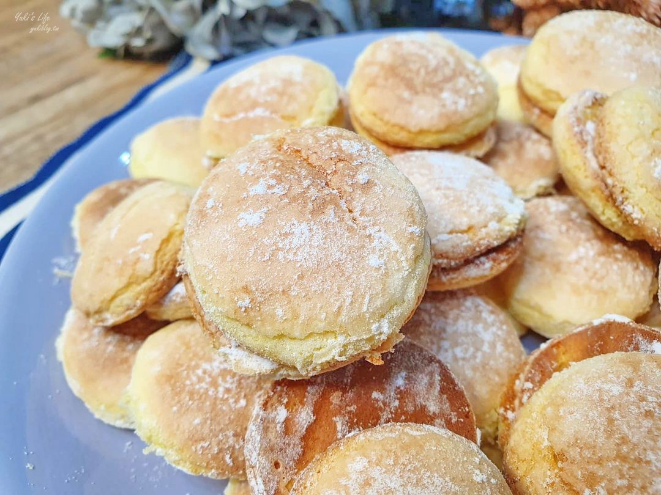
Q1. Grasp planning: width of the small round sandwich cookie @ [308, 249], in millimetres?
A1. 44 millimetres

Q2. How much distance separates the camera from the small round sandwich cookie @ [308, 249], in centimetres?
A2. 13.1 centimetres

